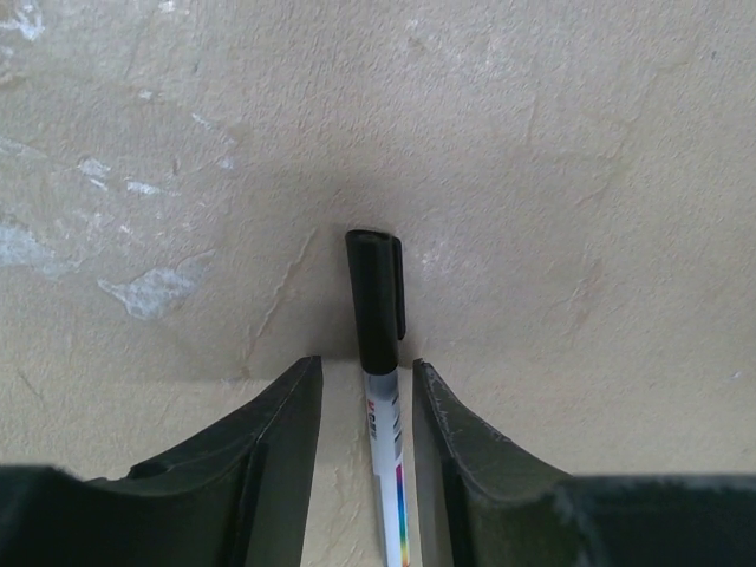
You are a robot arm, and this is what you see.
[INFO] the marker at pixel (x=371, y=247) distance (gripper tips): 0.04 metres.
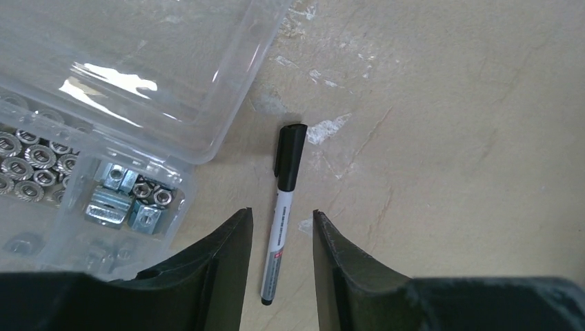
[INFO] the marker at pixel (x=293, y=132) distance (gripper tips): 0.05 metres.
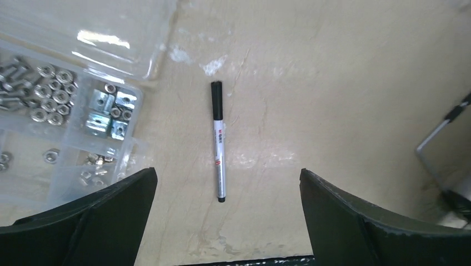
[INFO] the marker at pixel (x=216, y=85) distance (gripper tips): 0.13 metres.
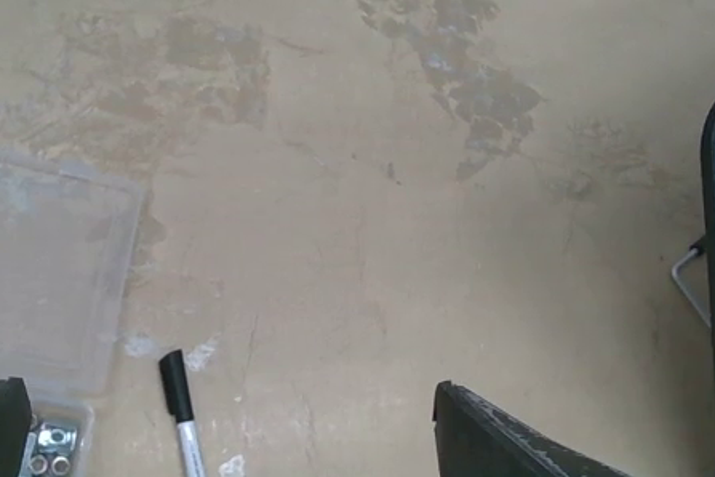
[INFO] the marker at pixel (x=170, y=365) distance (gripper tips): 0.26 metres.
